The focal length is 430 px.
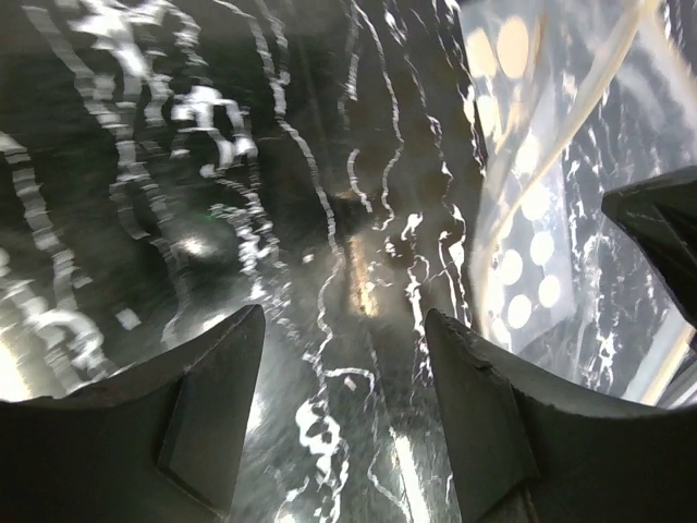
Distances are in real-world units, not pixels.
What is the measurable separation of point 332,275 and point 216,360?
0.546ft

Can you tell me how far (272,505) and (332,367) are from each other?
0.091 meters

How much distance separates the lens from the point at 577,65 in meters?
0.372

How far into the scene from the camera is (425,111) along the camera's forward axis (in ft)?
0.958

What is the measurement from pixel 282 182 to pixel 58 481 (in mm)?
205

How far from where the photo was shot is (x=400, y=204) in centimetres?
28.8

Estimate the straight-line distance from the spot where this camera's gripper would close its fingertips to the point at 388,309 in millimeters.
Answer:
145

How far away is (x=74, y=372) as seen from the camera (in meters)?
0.201

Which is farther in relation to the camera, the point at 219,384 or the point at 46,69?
the point at 46,69

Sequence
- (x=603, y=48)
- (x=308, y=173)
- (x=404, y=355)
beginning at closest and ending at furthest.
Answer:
(x=308, y=173), (x=404, y=355), (x=603, y=48)

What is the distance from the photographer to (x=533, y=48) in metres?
0.341

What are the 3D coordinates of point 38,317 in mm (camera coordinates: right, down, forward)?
(-143, 24, 192)

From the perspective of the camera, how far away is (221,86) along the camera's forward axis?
224 mm

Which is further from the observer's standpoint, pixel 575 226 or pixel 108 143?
pixel 575 226

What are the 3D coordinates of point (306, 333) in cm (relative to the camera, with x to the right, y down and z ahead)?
(-2.7, 4.2, 26.2)

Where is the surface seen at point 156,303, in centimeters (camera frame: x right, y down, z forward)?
(-10.0, 1.9, 21.7)

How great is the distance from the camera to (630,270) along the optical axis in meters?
0.445

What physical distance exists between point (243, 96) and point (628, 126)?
0.391 meters

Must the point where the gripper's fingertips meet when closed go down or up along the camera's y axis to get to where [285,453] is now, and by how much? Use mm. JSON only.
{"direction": "down", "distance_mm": 97}

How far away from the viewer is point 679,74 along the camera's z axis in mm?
460

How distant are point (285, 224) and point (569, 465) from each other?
0.211m

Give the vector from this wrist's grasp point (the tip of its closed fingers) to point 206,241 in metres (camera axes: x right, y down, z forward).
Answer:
(-0.075, -0.032, 0.078)

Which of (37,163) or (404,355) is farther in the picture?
(404,355)

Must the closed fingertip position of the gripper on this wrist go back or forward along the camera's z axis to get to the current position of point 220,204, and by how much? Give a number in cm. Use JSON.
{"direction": "forward", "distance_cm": 8.0}

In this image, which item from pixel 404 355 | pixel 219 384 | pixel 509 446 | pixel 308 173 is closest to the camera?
pixel 509 446

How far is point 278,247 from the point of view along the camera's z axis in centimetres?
24.8

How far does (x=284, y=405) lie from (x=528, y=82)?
0.310m
